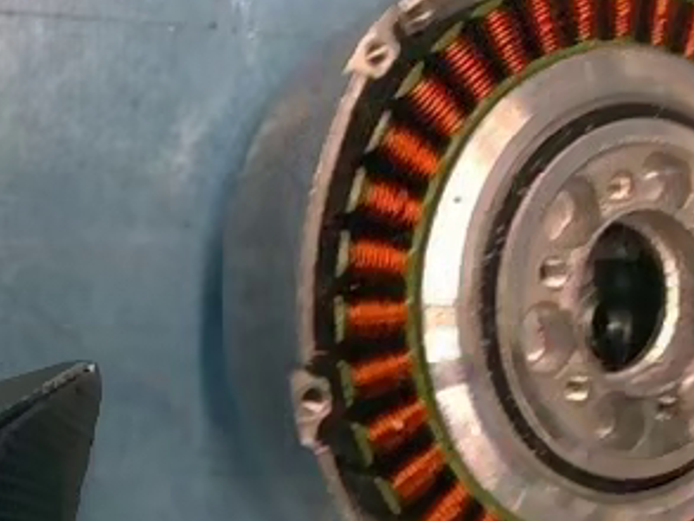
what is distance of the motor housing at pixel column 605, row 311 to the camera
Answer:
Approximately 12.7 centimeters.
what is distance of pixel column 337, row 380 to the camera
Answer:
Approximately 11.2 centimeters.
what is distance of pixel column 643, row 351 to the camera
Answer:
Approximately 12.7 centimeters.
